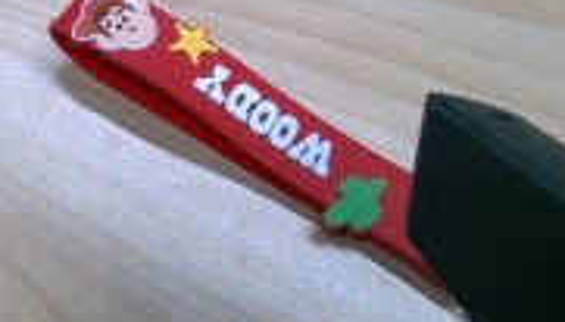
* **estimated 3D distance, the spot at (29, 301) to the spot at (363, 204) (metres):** 0.068
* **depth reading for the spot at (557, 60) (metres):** 0.177
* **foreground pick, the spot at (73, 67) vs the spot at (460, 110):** spot at (460, 110)
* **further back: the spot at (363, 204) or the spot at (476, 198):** spot at (363, 204)
